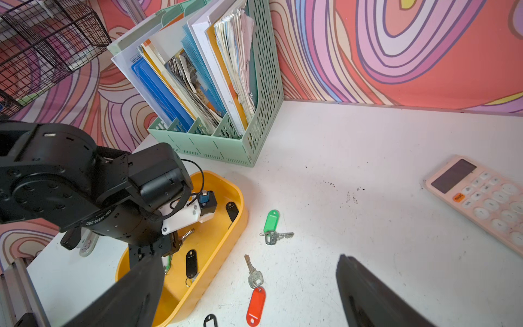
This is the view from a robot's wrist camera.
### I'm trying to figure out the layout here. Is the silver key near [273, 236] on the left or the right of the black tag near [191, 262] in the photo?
right

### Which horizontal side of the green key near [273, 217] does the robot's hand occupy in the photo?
left

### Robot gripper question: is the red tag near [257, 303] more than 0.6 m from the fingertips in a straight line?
no

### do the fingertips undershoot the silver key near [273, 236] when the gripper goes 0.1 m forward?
yes

